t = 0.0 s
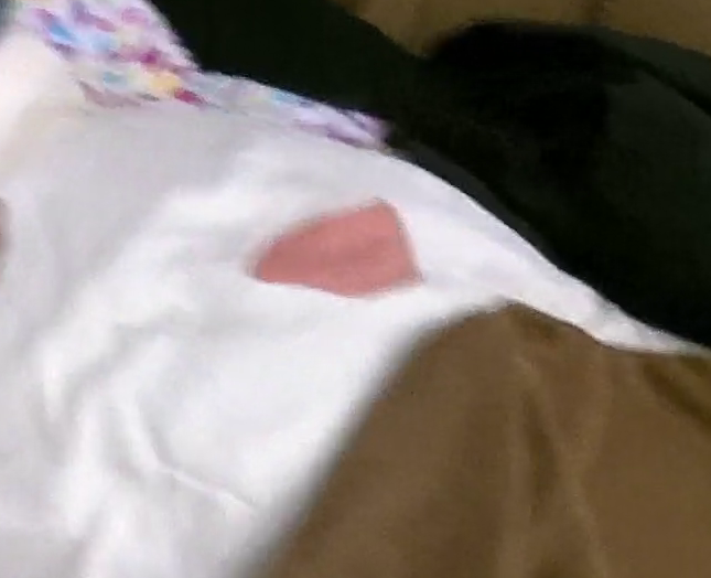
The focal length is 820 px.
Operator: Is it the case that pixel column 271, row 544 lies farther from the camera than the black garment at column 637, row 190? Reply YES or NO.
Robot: NO
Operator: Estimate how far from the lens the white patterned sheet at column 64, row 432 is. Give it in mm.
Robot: 267 mm
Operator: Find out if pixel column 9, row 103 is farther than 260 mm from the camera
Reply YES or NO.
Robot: YES
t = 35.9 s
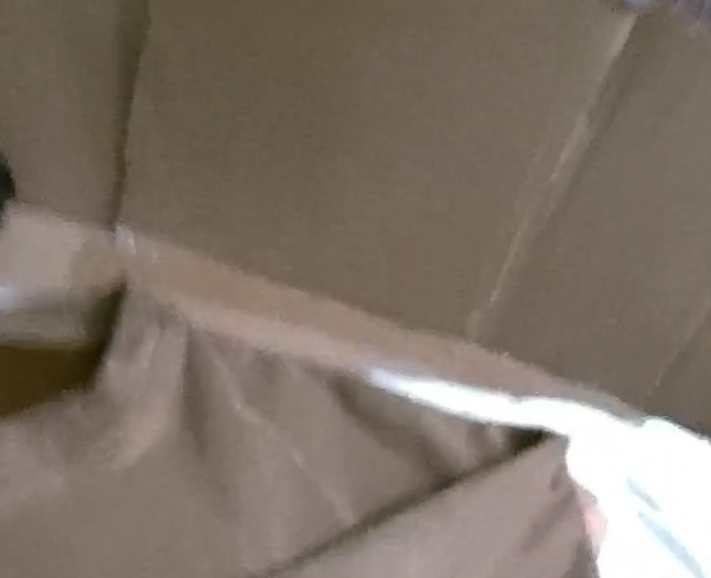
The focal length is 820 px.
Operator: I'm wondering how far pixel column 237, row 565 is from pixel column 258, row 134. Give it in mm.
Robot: 232 mm
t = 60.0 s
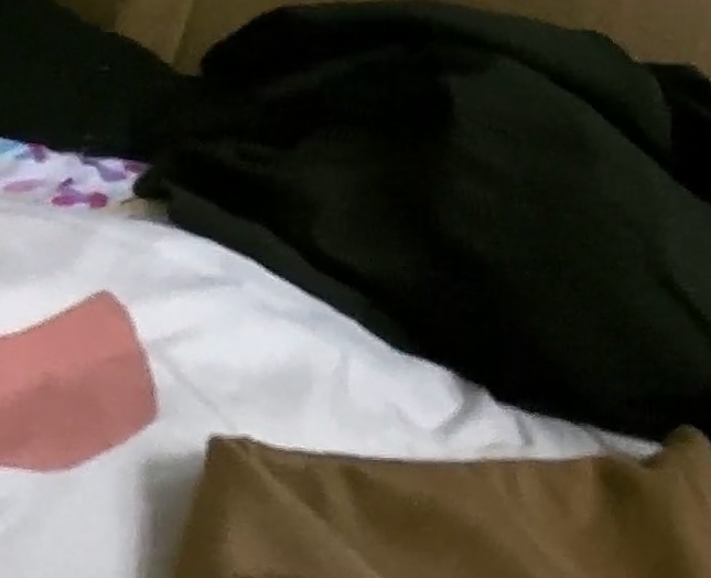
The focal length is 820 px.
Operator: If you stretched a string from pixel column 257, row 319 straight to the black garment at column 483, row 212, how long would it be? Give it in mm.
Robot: 90 mm
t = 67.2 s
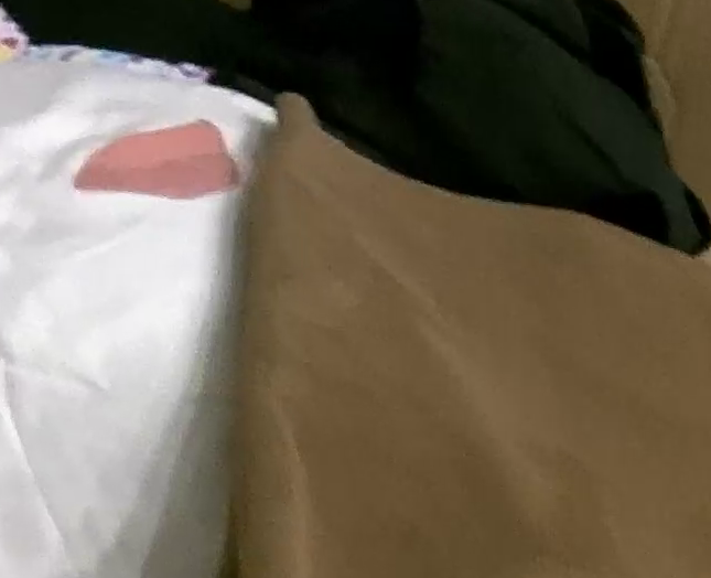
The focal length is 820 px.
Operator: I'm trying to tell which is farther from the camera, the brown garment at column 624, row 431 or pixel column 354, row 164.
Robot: pixel column 354, row 164
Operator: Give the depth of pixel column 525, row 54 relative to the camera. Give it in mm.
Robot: 427 mm
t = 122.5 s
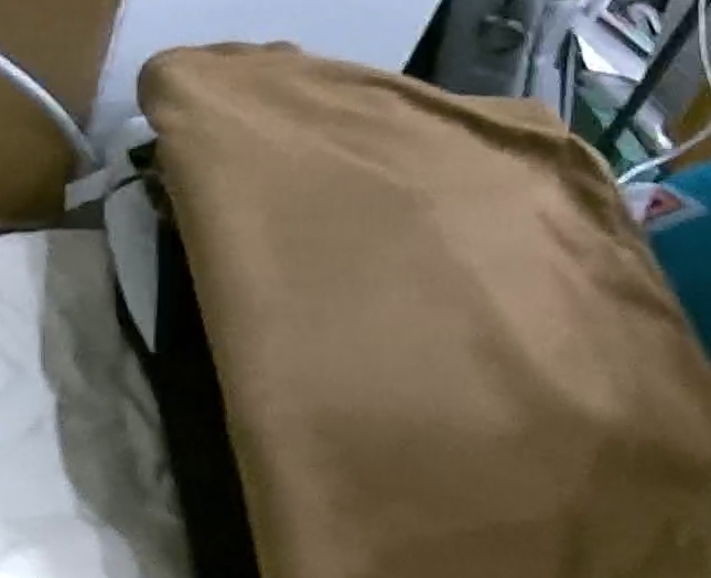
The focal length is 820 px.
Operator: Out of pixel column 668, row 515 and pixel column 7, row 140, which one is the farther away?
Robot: pixel column 7, row 140
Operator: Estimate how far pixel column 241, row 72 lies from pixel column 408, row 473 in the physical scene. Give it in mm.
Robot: 229 mm
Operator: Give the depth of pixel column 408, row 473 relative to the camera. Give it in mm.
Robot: 307 mm
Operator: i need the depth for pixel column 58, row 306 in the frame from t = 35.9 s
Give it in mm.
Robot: 339 mm
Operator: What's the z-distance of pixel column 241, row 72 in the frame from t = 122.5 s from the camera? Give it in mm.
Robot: 415 mm
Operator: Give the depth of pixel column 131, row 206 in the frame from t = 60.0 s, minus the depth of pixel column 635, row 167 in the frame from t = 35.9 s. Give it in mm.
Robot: -91 mm
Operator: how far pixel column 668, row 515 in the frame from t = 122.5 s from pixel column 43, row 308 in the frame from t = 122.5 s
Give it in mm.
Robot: 327 mm
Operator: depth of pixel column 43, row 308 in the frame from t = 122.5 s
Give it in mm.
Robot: 392 mm
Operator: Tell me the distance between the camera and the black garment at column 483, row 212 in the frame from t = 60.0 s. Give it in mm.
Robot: 282 mm
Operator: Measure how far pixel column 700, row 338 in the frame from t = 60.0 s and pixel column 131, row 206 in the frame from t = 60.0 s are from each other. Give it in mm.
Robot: 221 mm
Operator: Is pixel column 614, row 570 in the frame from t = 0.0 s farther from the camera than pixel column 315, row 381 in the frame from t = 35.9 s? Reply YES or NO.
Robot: NO
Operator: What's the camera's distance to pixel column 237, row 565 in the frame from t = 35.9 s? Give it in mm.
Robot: 270 mm
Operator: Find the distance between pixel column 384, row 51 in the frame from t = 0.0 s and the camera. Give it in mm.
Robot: 533 mm
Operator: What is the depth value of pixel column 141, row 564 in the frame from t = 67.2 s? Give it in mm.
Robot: 225 mm
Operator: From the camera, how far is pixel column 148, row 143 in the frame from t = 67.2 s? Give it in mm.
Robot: 342 mm
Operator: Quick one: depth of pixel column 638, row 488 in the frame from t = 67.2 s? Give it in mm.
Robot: 291 mm
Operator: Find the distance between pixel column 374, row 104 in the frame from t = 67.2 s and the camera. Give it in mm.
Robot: 444 mm
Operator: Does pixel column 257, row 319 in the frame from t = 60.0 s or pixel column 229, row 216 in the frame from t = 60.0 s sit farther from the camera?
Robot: pixel column 229, row 216 in the frame from t = 60.0 s
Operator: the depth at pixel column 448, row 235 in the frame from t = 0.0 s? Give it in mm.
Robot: 378 mm
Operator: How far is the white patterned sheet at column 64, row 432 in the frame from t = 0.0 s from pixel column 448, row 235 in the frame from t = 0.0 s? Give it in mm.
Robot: 196 mm
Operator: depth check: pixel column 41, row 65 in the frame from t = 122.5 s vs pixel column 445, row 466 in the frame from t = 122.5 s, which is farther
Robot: pixel column 41, row 65 in the frame from t = 122.5 s
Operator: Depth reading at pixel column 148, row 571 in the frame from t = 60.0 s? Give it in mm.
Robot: 170 mm
